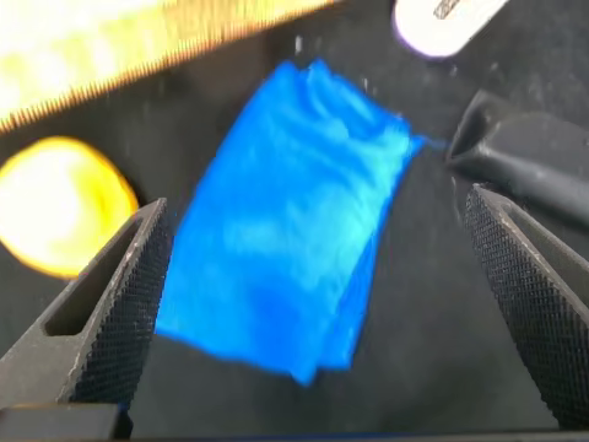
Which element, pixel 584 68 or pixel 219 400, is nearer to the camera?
pixel 219 400

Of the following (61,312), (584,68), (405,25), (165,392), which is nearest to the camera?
(61,312)

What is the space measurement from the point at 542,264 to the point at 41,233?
201 mm

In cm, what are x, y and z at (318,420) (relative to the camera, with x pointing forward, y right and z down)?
(25.2, 1.5, 12.7)

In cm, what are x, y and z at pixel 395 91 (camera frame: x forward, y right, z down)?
(29.8, 7.6, -9.7)

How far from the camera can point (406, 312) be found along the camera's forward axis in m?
0.273

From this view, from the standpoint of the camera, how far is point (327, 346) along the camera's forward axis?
0.247 m

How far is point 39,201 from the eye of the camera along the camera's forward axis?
18.0 cm

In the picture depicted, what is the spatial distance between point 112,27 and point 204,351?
0.640ft

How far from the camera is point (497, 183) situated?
11.31 inches

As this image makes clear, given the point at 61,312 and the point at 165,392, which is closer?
the point at 61,312

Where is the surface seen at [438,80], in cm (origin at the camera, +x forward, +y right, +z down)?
(30.6, 11.1, -10.8)

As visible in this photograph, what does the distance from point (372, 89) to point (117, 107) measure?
181 mm

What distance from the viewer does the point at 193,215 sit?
0.782 feet

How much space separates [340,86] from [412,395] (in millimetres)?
211

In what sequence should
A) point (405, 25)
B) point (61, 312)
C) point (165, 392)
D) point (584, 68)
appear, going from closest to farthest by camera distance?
point (61, 312)
point (165, 392)
point (405, 25)
point (584, 68)

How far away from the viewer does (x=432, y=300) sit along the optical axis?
27.7 cm

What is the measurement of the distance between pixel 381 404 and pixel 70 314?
229 mm

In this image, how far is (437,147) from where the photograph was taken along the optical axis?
0.975 ft

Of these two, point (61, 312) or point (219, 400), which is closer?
point (61, 312)

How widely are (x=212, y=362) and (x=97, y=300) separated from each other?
0.176 m

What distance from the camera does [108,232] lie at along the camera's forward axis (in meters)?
0.203

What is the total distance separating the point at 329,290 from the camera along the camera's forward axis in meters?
0.244
